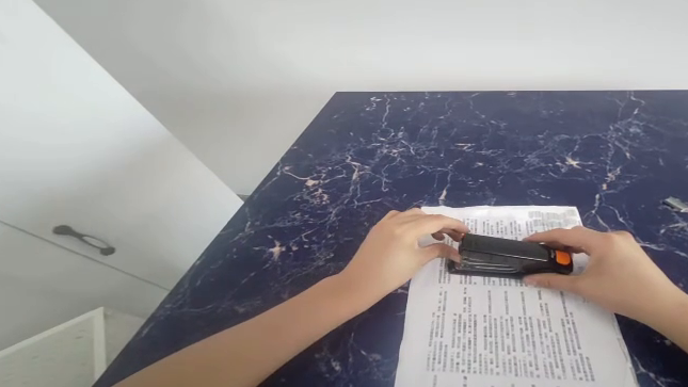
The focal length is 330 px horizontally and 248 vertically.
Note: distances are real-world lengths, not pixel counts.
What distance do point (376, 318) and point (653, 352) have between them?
0.870ft

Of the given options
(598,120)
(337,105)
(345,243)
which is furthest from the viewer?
(337,105)

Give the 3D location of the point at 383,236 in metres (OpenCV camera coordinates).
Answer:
(0.039, 0.057, 0.328)

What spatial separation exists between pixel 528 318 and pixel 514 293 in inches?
1.33

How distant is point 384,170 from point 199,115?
149.7 centimetres

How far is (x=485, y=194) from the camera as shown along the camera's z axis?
440 millimetres

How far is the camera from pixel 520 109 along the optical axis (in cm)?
59.3

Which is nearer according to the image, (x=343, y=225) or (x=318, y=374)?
(x=318, y=374)

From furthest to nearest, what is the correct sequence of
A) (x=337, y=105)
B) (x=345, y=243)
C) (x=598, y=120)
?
1. (x=337, y=105)
2. (x=598, y=120)
3. (x=345, y=243)

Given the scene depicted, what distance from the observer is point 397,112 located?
0.677 m

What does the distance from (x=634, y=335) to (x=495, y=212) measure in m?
0.224

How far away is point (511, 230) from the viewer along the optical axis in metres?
0.378

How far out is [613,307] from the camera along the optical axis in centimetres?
23.7

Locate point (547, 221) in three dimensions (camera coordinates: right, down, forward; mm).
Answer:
(256, 47, 372)

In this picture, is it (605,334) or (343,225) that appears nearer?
(605,334)

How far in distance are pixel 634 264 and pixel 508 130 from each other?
399 millimetres

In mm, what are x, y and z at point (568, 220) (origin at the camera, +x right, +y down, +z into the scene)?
(284, 46, 365)

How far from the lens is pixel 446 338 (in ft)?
0.997

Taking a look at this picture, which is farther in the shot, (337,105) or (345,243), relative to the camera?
(337,105)

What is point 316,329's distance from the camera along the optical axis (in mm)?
323

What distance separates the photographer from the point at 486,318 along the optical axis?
308 millimetres

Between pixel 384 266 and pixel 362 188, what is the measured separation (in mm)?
222

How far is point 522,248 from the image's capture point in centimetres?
29.5
